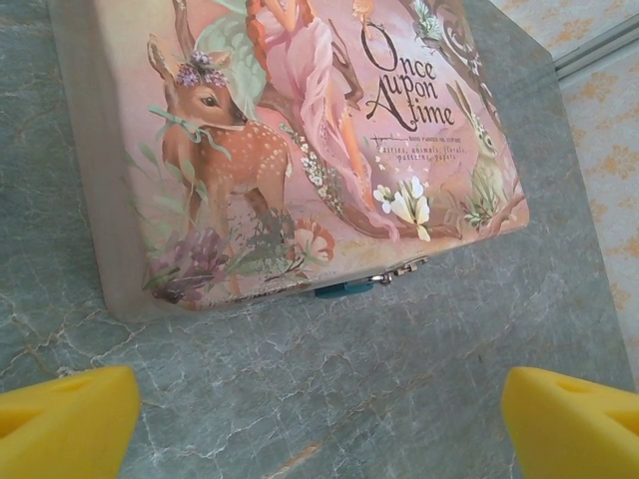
Let me know the depth of pixel x=536, y=36. [centimetres]
Answer: 64.0 cm.
What's the range from the camera to pixel x=154, y=189 in centimetres?
Answer: 11.2 cm.
How much distance separates the camera from pixel x=583, y=51 in centimetres?
Answer: 67.1 cm.
Who is nearer to the camera, pixel x=404, y=238 or pixel x=297, y=404?
Answer: Pixel x=404, y=238.
which of pixel x=66, y=28 and pixel x=222, y=166 does the camera see from farther away
Answer: Pixel x=66, y=28.
Distance, pixel x=154, y=189 to pixel x=222, y=166 in centimetres?
Answer: 2.4 cm.
Compute the norm of the vector from pixel x=404, y=238 to pixel x=536, y=36. [centimetres]
Answer: 65.9 cm.
How far apart are pixel x=66, y=28 and pixel x=297, y=404 in real space, point to point in centimetres?
Answer: 21.2 cm.
